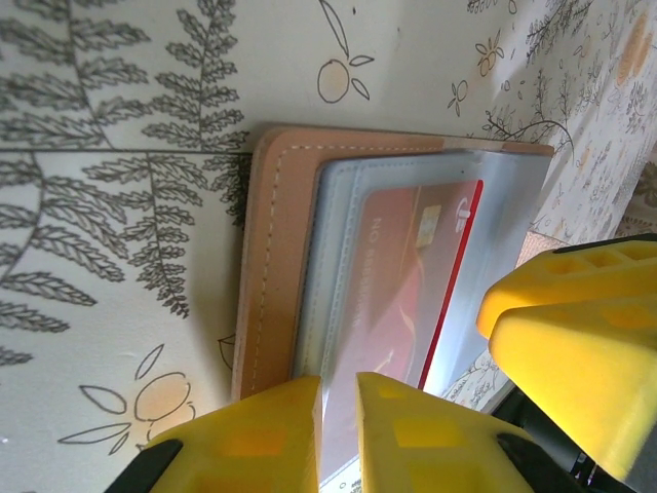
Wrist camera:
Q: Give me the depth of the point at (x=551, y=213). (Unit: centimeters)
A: Close to 23.9 centimeters.
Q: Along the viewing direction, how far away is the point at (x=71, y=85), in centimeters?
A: Roughly 4.6 centimeters from the viewpoint.
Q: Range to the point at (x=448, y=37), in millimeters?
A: Roughly 98 millimeters.
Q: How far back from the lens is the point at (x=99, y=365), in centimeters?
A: Roughly 6.2 centimeters from the viewpoint.
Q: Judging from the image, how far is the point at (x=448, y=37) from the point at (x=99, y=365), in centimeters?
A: ~10.2 centimeters
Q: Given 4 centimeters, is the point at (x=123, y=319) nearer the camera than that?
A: no
